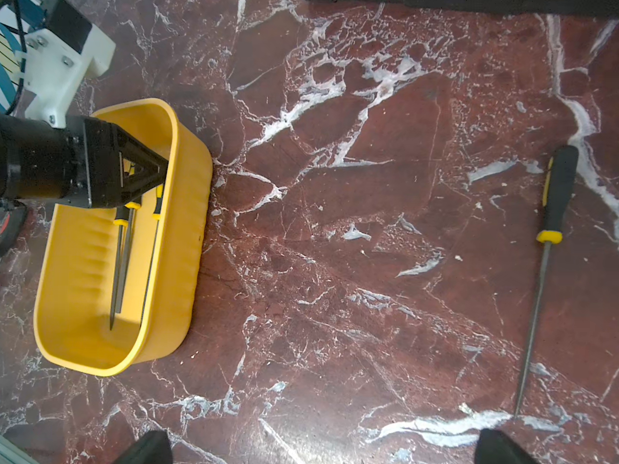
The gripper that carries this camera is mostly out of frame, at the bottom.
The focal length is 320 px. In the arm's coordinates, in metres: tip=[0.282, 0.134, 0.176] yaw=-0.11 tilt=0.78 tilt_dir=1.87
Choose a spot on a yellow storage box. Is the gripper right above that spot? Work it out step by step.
Yellow storage box: pixel (76, 339)
Spot straight below the gripper: (402, 385)
Error right in the picture ≈ -0.336 m
Error up in the picture ≈ 0.030 m
Picture right, in the arm's axes = (cos(yaw), sin(yaw)) = (cos(-0.11), sin(-0.11)) = (0.994, -0.110)
Picture up, in the arm's axes = (-sin(yaw), cos(yaw)) = (0.110, 0.994)
Move = error right * picture right + error up * picture up = -0.336 * (0.994, -0.110) + 0.030 * (0.110, 0.994) = (-0.331, 0.067) m
Goal = tip + move = (0.282, 0.134) + (-0.331, 0.067) = (-0.049, 0.201) m
Distance to move = sqrt((-0.331)^2 + 0.067^2) = 0.338 m
Lined up (within 0.02 m)? 0.338 >= 0.02, so no
